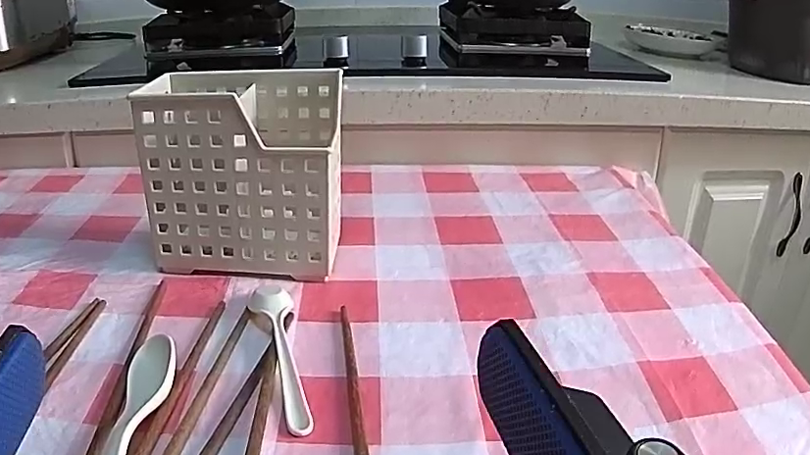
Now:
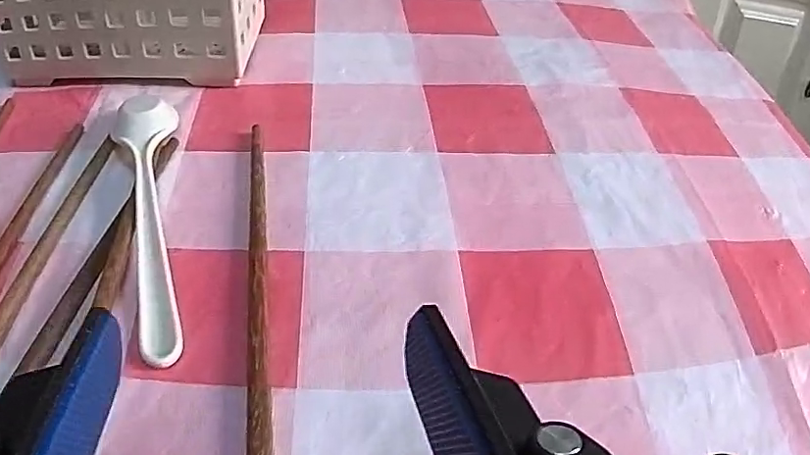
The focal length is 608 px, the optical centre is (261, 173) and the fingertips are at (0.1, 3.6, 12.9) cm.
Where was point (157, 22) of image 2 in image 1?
[276, 236]
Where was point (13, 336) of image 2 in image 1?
[200, 423]
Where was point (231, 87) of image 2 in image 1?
[322, 282]
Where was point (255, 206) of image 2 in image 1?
[348, 353]
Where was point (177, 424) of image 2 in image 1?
out of view
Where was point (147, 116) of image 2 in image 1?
[276, 298]
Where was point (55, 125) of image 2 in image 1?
[202, 301]
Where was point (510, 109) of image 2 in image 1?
[508, 293]
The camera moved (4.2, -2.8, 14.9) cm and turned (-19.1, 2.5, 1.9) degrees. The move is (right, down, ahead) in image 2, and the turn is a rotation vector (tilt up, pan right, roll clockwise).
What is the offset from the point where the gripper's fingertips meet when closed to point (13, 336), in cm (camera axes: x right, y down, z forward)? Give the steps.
Same point in image 1: (200, 423)
Lens distortion: too large to triangulate
Estimated depth ≈ 19.4 cm
Right of the camera ≈ -8.7 cm
Down from the camera ≈ 5.7 cm
Offset = (right, down, depth) - fingertips = (-8.7, 5.7, 19.4) - (0.1, 3.6, 12.9) = (-8.8, 2.1, 6.5) cm
Between the fingers? no
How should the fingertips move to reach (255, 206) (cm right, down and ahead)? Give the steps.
Same point in image 1: (348, 353)
Lens distortion: too large to triangulate
Estimated depth ≈ 23.5 cm
Right of the camera = (x - centre x) * depth / focal length = (255 - 261) * 23.5 / 608 = -0.2 cm
Down from the camera = (y - centre y) * depth / focal length = (206 - 173) * 23.5 / 608 = 1.3 cm
Offset = (right, down, depth) - fingertips = (-0.2, 1.3, 23.5) - (0.1, 3.6, 12.9) = (-0.3, -2.3, 10.6) cm
Between the fingers? no
